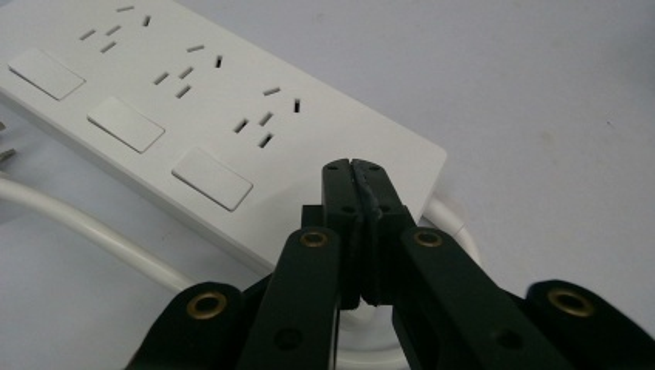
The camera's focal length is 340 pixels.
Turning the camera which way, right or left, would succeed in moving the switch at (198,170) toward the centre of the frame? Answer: left
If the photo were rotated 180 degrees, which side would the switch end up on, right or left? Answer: right
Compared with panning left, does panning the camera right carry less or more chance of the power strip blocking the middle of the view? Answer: less
